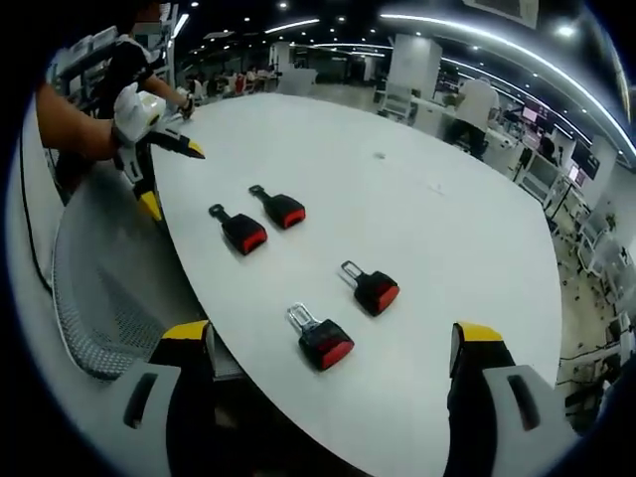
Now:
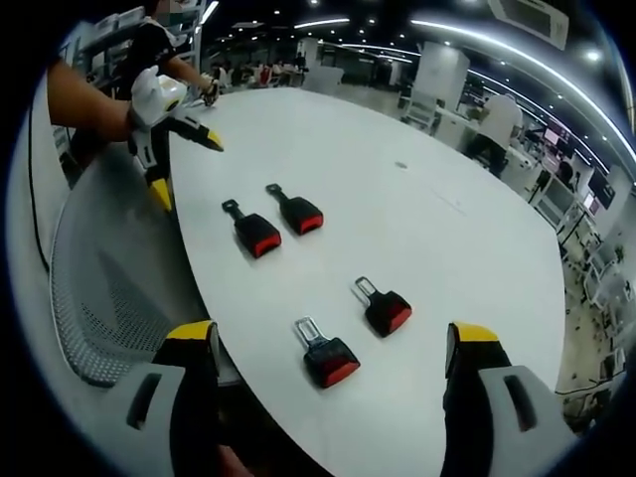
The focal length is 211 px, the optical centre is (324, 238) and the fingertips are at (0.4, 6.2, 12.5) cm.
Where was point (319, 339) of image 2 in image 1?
[311, 323]
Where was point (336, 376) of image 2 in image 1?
[332, 357]
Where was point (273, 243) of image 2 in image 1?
[260, 240]
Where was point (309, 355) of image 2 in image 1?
[304, 339]
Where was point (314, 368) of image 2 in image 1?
[310, 351]
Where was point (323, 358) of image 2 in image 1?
[317, 341]
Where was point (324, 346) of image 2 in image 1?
[317, 329]
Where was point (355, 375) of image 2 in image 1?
[350, 354]
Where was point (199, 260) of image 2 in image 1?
[191, 264]
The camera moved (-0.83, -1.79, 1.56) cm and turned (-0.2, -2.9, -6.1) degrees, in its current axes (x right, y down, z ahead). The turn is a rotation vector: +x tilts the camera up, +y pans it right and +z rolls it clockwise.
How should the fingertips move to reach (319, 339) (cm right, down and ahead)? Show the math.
In image 1: (311, 323)
Lens distortion: too large to triangulate
Depth by eye: about 23.9 cm
Right of the camera: about -0.6 cm
Down from the camera: about 12.4 cm
From the fingertips = (right, down, depth) - fingertips = (-0.6, 12.4, 23.9) - (0.4, 6.2, 12.5) = (-1.0, 6.2, 11.4) cm
Between the fingers? no
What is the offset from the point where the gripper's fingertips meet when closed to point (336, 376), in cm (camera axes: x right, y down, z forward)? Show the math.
In image 1: (332, 357)
Lens distortion: too large to triangulate
Depth by eye: about 19.5 cm
Right of the camera: about 1.3 cm
Down from the camera: about 15.0 cm
From the fingertips = (right, down, depth) - fingertips = (1.3, 15.0, 19.5) - (0.4, 6.2, 12.5) = (0.9, 8.8, 7.0) cm
Between the fingers? no
